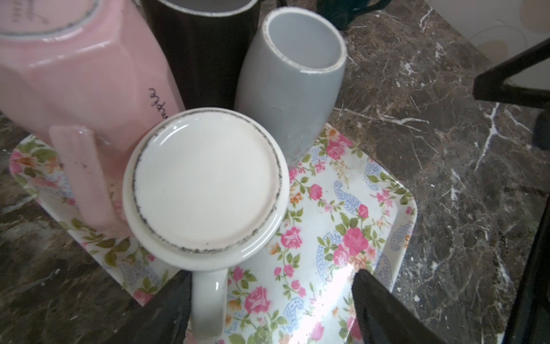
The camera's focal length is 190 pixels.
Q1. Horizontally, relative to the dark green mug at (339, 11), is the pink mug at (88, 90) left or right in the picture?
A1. left

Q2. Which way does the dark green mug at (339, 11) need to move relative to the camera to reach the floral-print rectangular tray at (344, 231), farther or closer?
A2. closer

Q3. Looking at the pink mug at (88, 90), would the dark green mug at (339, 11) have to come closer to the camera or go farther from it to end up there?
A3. closer

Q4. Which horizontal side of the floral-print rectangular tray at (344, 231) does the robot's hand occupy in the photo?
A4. left

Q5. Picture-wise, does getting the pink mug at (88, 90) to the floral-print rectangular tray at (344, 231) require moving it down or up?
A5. down

